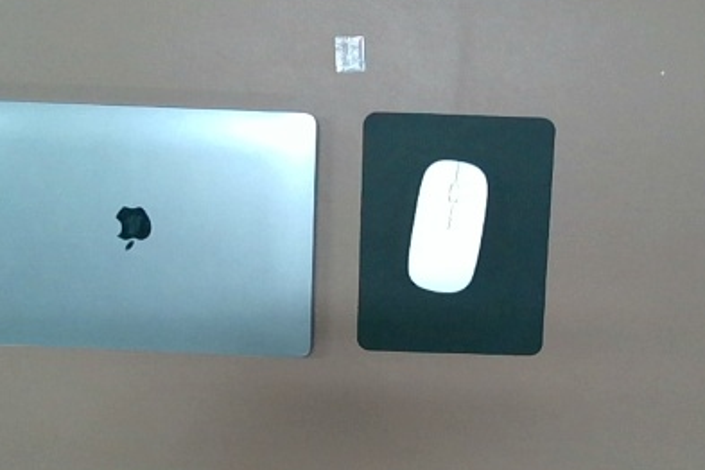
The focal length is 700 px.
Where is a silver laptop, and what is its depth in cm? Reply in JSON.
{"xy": [126, 226], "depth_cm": 59.5}
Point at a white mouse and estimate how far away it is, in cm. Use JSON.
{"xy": [452, 187], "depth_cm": 59.9}
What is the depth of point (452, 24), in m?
0.584
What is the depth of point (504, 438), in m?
0.627
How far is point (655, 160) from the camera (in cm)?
59.6
